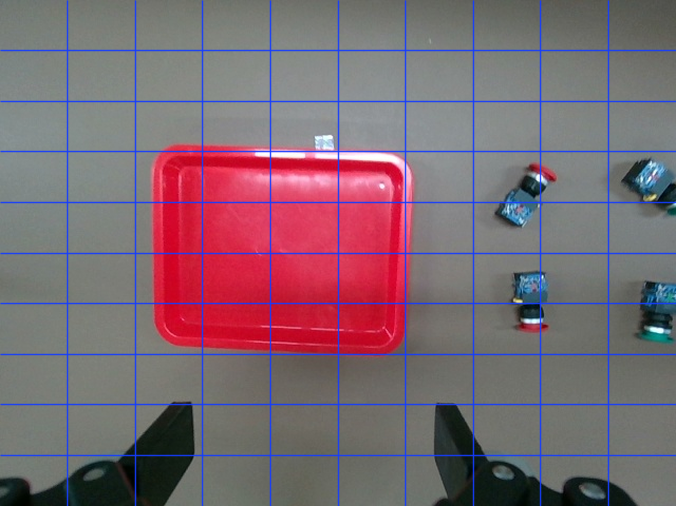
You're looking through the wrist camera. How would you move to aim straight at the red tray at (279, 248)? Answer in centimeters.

Left 7.5 cm and up 4.0 cm.

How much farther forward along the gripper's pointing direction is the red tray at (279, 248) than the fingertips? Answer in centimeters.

About 39.8 cm.

